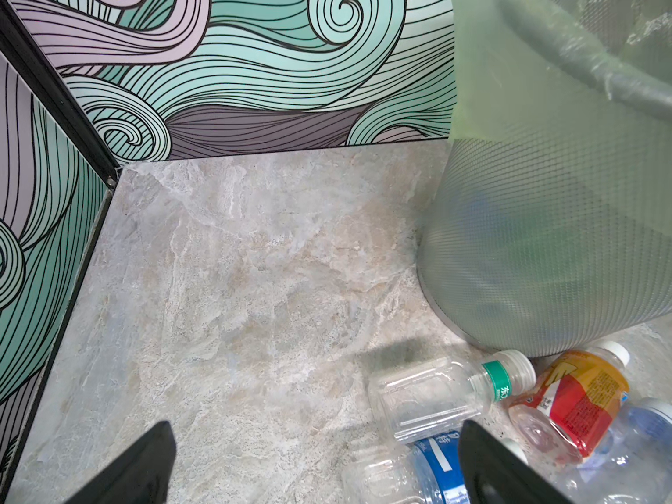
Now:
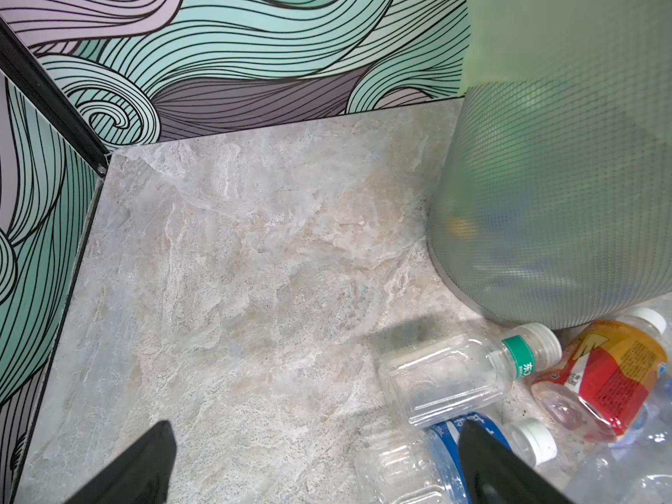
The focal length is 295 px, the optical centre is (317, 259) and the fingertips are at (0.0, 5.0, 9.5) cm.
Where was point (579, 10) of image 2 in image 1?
[540, 94]
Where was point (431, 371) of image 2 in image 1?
[417, 391]
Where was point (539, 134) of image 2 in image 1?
[513, 186]
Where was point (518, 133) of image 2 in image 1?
[496, 183]
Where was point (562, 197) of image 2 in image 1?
[534, 239]
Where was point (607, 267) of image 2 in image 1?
[577, 302]
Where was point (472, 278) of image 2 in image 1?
[457, 305]
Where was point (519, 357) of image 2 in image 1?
[497, 380]
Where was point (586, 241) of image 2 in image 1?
[558, 278]
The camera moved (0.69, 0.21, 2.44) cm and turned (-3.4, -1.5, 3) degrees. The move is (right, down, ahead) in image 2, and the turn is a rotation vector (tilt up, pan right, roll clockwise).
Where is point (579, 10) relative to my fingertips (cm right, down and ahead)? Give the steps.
Same point in image 1: (540, 94)
Lens distortion: small
Without the rotation = (540, 94) rotated by (3.4, 1.5, -3) degrees = (551, 54)
Disparity in y = 54 - 10 = 44 px
Pixels from centre = 54 - 259 = -205 px
Depth = (focal length * move down - pixels from centre * move ahead) / disparity = (295 * 0.21 - (-205) * 2.44) / 44 = (61.95 - (-500.2)) / 44 = 562.15 / 44 = 12.8 cm
Right of the camera: about 11.4 cm
Down from the camera: about -10.1 cm
Offset = (right, down, depth) - fingertips = (11.4, -10.1, 12.8) - (0.0, 5.0, 9.5) = (11.4, -15.1, 3.3) cm
Between the fingers? no
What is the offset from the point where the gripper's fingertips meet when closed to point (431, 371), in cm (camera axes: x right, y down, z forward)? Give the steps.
Same point in image 1: (417, 391)
Lens distortion: small
Without the rotation = (417, 391) rotated by (3.4, 1.5, -3) degrees = (429, 366)
Disparity in y = 366 - 371 = -5 px, too small to triangulate
Depth by eye: about 30.3 cm
Right of the camera: about 11.8 cm
Down from the camera: about 10.7 cm
Offset = (right, down, depth) - fingertips = (11.8, 10.7, 30.3) - (0.0, 5.0, 9.5) = (11.8, 5.7, 20.8) cm
Between the fingers? no
